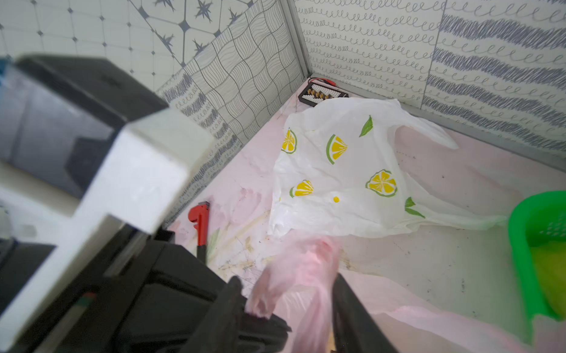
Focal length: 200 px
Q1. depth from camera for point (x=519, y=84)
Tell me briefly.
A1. About 33.0 centimeters from the camera.

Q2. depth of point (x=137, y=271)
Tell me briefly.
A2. 9.8 centimeters, roughly.

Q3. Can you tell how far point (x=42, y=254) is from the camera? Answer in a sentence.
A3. I'd estimate 6.1 centimeters.

